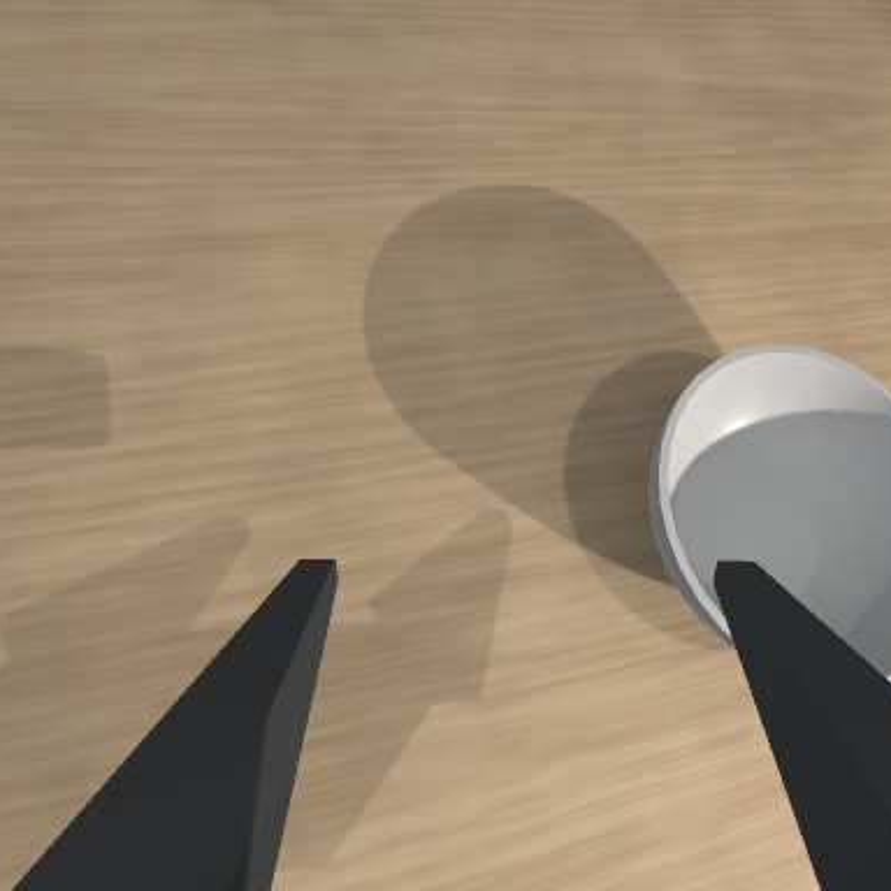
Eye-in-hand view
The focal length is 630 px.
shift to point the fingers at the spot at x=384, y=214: 4.8 centimetres to the left; 4.7 centimetres up
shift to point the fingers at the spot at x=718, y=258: 9.3 centimetres to the right; 2.5 centimetres up
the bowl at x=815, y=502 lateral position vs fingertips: 11.7 centimetres to the right
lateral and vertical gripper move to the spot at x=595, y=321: 3.5 centimetres to the right; 0.9 centimetres up
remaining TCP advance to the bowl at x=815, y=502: 9.1 centimetres
